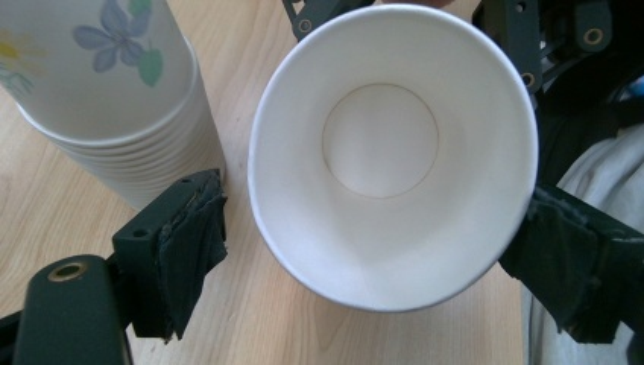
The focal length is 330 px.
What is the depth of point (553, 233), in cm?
7.5
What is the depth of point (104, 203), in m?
0.21
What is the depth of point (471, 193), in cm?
8.9
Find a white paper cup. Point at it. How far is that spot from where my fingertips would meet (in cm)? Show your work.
Where the fingertips would meet: pixel (351, 188), depth ≈ 11.2 cm
White paper cup: pixel (392, 160), depth ≈ 11.3 cm
Ahead = object depth − fingertip depth = 11.3 − 11.2 = 0.1 cm
Right of the fingertips ≈ 1.4 cm
Down from the fingertips ≈ -1.0 cm
Distance = √(ahead² + right² + down²) = √(0.1² + 1.4² + (-1.0)²) = 1.7 cm
